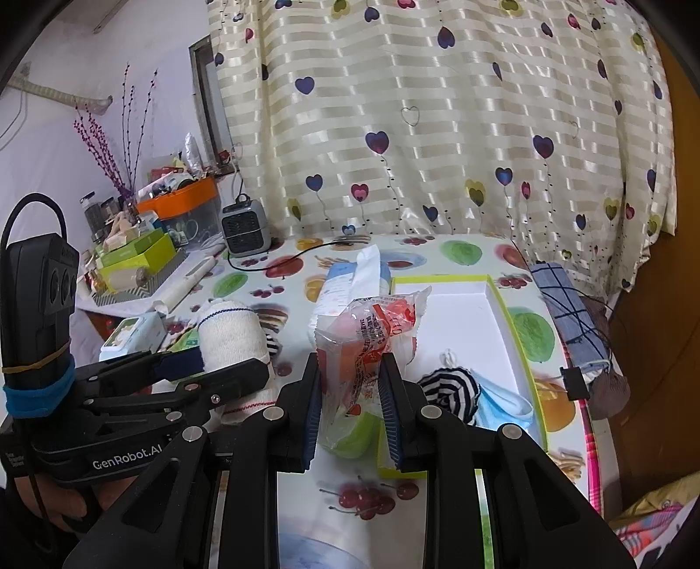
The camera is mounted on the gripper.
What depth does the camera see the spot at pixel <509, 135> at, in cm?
roughly 47.9 cm
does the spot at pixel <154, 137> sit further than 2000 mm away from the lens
no
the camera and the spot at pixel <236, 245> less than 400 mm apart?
no
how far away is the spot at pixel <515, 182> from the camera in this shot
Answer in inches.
roughly 21.2 in
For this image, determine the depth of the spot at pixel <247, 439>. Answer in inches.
roughly 2.6 in
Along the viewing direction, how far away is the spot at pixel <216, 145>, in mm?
roughly 759 mm
